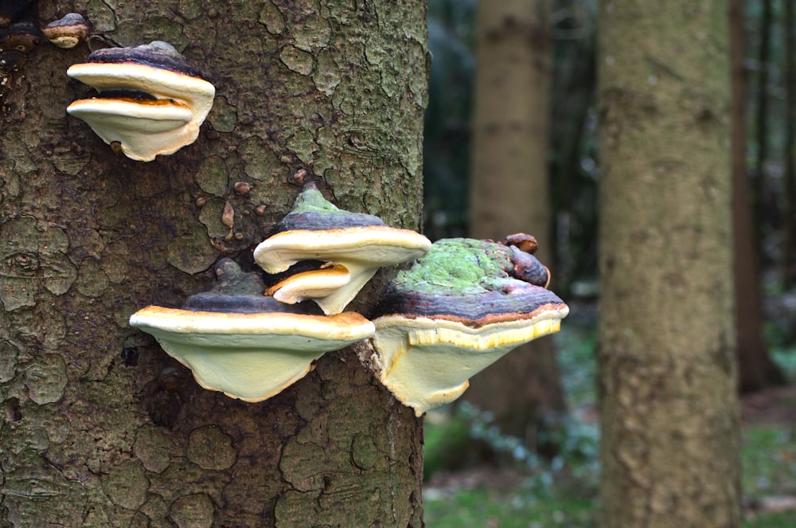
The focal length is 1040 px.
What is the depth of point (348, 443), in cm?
85.3
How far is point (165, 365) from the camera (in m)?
0.810
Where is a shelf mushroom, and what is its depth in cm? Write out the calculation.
Location: (247, 335)
Edge pixels: (130, 323), (371, 335)
Apparent size = √((371 − 130)² + (335 − 323)²) = 241 px
Actual size ≈ 17.5 cm
Depth = focal length × actual size / apparent size = 1040 × 17.5 / 241 = 75.5 cm
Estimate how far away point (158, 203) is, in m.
0.812
